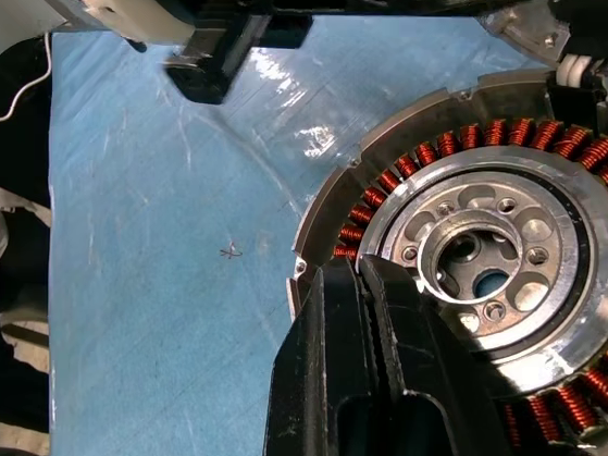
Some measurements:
1. What's the distance from my viewpoint to the motor housing at pixel (x=401, y=169)?
~120 mm
2. Between the point at (x=555, y=315) and the point at (x=606, y=293), what's the distance?
~10 mm
3. What distance is the point at (x=349, y=45) from the camera at?
~203 mm
4. What's the camera depth reading for the point at (x=459, y=1)?
~66 mm
